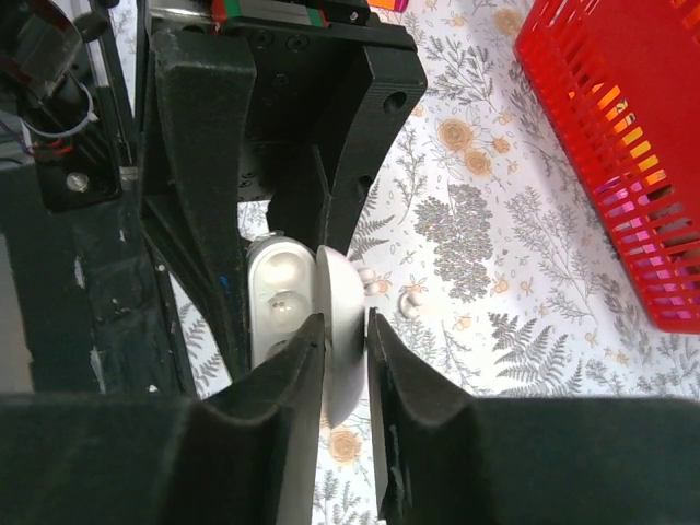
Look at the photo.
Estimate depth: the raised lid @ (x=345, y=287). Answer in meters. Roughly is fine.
0.13 meters from the camera.
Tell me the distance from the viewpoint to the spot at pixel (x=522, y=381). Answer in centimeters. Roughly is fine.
Close to 44 centimeters.
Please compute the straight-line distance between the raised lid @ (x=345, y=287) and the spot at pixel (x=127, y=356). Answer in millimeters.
Around 336 millimeters, point to point.
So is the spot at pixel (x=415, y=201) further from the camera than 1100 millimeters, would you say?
nope
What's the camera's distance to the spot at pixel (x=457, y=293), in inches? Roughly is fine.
The depth is 18 inches.
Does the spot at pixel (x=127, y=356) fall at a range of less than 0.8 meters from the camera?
yep
